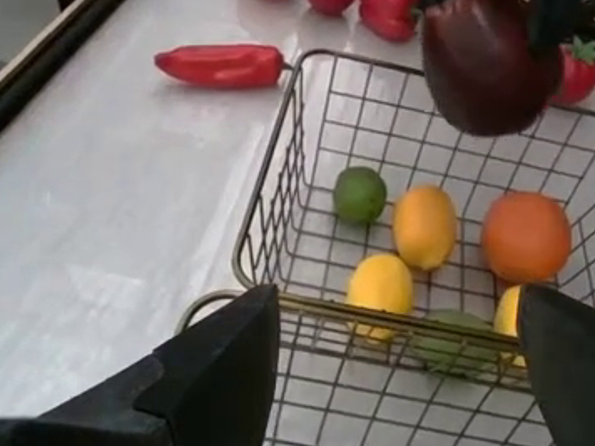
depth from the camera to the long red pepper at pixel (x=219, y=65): 21.3 in
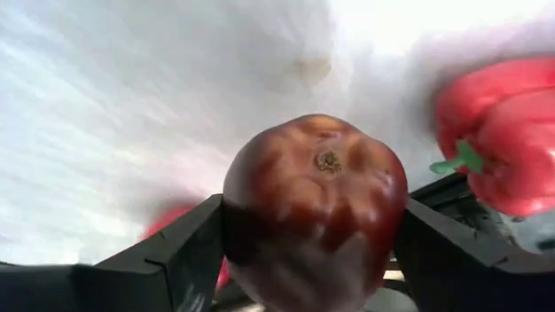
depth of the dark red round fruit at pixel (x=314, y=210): 3.0 in
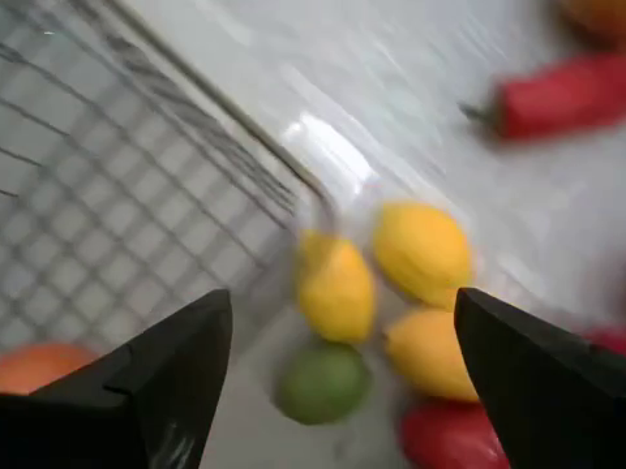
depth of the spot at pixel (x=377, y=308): 10.8 in
